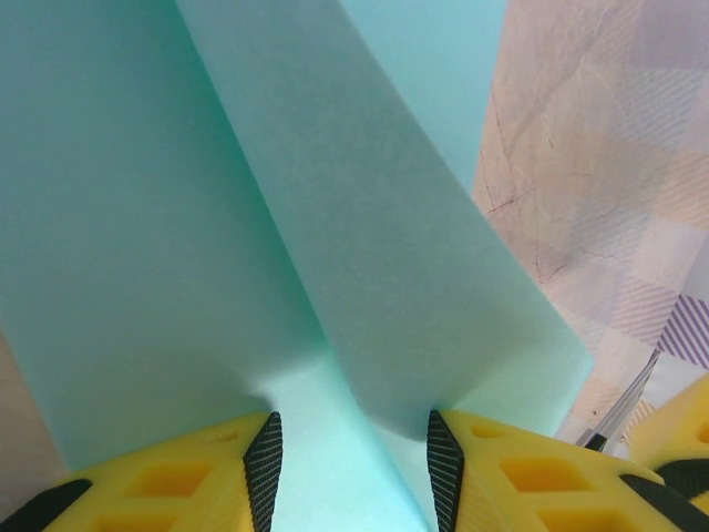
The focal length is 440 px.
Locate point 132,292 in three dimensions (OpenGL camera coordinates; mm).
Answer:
(-31, -3, -62)

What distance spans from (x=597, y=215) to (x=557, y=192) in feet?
0.18

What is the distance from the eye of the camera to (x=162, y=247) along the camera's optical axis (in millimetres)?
62

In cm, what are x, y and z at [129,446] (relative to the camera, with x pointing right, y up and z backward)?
(-3.6, -2.9, -7.1)

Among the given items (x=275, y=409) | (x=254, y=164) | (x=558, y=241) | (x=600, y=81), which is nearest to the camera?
(x=254, y=164)

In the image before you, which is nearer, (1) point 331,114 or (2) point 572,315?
(1) point 331,114

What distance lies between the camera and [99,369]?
6.2 centimetres

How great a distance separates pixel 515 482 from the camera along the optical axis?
0.228 feet

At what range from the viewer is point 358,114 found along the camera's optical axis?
7.1 cm

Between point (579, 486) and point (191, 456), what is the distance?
0.193ft

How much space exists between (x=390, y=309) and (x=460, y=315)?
18 millimetres

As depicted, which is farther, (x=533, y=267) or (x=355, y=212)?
(x=533, y=267)

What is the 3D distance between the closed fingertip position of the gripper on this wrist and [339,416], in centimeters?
1.7

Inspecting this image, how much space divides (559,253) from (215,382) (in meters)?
0.15

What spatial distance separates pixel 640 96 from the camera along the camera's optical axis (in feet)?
0.57

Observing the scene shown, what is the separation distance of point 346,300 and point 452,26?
0.190ft

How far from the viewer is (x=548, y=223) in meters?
0.15

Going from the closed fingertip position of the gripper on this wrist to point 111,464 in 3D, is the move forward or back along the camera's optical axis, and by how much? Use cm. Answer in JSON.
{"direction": "back", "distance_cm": 2.6}

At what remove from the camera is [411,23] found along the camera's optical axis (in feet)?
0.26

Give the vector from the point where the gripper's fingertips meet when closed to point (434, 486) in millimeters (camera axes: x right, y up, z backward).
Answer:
(17, -9, 6)

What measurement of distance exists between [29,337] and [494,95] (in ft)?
0.34

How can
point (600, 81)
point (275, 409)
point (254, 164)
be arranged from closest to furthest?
point (254, 164), point (275, 409), point (600, 81)

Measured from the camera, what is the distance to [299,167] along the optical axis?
0.07 m

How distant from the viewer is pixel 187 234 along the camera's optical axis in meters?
0.06

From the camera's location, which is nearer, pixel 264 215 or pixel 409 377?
pixel 264 215

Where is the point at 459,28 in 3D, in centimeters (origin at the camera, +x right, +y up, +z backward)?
(2.2, 4.8, -8.6)

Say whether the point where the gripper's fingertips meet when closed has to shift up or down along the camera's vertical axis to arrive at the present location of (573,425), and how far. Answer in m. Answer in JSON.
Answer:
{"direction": "down", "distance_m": 0.091}
